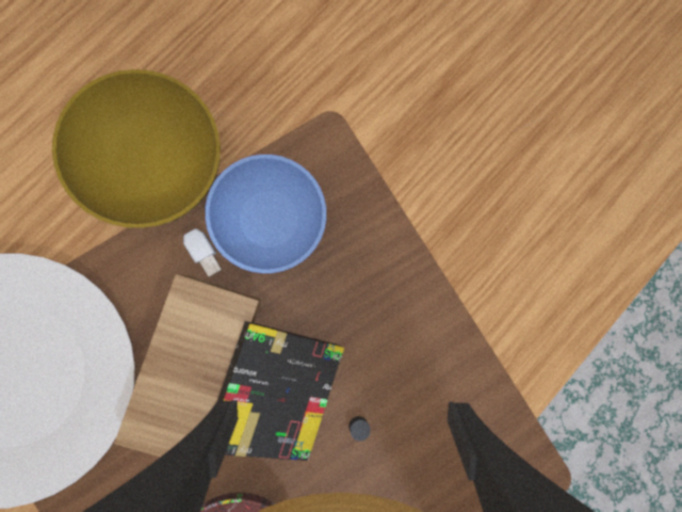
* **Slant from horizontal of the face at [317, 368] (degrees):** 27
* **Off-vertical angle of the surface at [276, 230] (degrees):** 90
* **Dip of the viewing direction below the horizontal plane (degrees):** 83
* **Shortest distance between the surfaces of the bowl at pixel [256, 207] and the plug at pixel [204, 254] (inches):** 0.5
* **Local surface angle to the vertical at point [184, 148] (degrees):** 89
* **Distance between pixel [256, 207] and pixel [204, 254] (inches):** 2.3
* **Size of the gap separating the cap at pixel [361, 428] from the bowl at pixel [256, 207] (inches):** 5.6
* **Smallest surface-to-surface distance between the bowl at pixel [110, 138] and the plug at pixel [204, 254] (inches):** 0.7
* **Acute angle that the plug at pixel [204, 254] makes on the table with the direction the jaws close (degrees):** 58
